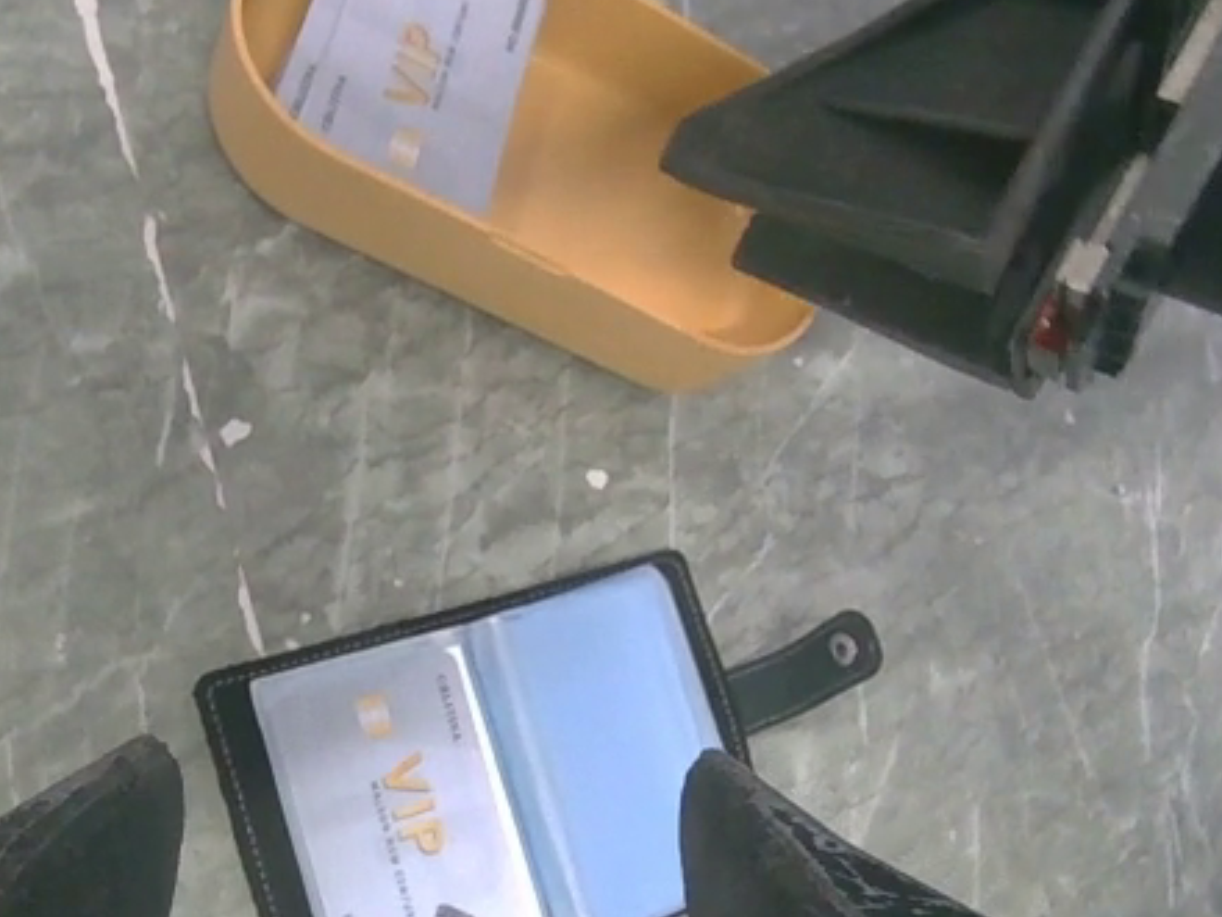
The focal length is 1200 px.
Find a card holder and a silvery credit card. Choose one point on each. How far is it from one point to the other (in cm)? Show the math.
Card holder: at (459, 748), depth ~ 32.4 cm
Silvery credit card: at (409, 851), depth ~ 31.4 cm
Offset in the image plane ~ 2.9 cm
Depth offset = 32.4 - 31.4 = 1.0 cm
Straight-line distance = sqrt(offset in the image plane**2 + depth offset**2) = sqrt(2.9**2 + 1.0**2) = 3.1 cm
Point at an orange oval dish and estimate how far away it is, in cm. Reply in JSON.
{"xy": [631, 220], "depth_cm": 39.0}
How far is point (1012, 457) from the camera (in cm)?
45.2
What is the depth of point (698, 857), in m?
0.135
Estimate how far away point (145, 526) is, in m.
0.310
